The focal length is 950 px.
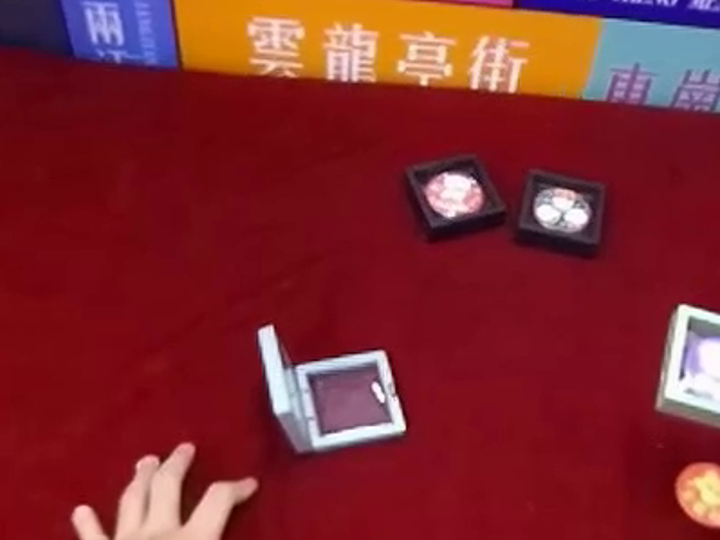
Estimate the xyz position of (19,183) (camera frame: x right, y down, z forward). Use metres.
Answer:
(-0.288, -0.072, 0.827)

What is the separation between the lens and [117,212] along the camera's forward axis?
2.668ft

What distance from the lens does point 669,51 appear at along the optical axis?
89.0cm

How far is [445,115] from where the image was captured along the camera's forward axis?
2.979 feet

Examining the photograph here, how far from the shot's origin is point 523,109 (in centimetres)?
91.4

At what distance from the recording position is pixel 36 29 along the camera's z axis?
925 mm

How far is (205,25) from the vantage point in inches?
35.68

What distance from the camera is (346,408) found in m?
0.695

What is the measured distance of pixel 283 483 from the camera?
2.200 feet

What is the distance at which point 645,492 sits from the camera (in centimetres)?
67.0
